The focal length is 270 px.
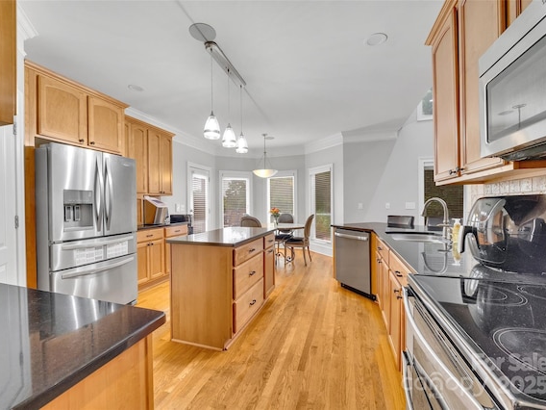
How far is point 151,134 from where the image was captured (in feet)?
13.5

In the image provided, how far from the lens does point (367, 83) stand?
3.18 metres

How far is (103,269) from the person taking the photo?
2.72 m

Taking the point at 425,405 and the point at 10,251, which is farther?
the point at 10,251

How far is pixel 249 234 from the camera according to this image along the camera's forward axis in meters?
2.76

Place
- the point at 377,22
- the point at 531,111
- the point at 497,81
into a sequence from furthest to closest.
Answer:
the point at 377,22 > the point at 497,81 > the point at 531,111

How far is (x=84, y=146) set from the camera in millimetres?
2852

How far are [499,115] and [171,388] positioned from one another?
2.26 metres

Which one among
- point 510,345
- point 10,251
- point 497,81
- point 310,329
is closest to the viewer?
point 510,345

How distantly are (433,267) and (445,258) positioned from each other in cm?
28

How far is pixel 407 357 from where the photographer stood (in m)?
1.37

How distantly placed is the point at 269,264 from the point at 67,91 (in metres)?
2.82

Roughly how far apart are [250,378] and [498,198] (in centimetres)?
182

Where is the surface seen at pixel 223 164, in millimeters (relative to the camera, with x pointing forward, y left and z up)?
(6587, 1233, 1004)

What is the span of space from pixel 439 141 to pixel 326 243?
423cm

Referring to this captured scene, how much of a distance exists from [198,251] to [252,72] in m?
1.93

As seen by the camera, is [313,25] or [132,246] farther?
[132,246]

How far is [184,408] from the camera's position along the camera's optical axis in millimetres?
1567

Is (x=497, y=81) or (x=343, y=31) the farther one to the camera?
(x=343, y=31)

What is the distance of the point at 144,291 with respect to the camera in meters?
3.61

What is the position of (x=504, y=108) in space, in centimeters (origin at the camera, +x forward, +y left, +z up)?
(102, -84, 35)

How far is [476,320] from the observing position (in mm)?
815

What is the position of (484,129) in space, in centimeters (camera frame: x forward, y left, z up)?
(113, -86, 31)
